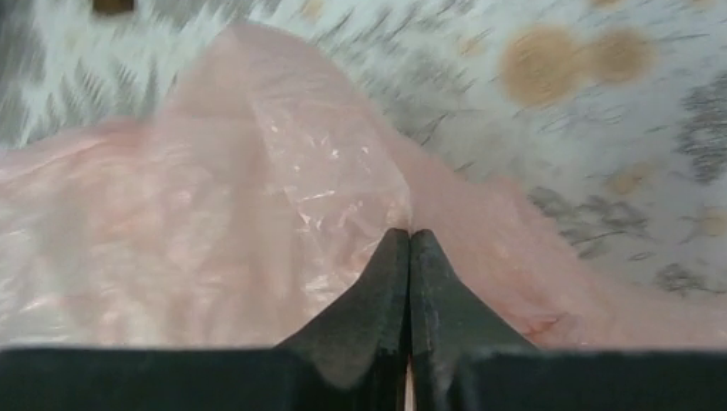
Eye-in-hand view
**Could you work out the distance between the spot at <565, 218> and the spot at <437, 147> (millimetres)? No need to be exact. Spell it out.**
Eighty-three millimetres

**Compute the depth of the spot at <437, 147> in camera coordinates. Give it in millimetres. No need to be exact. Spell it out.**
Three hundred fifty-five millimetres

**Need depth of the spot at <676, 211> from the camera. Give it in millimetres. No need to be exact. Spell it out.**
Three hundred millimetres

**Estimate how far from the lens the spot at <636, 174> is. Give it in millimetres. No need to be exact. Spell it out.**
Three hundred eight millimetres

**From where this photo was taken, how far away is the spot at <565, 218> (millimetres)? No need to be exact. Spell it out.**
Three hundred twenty-three millimetres

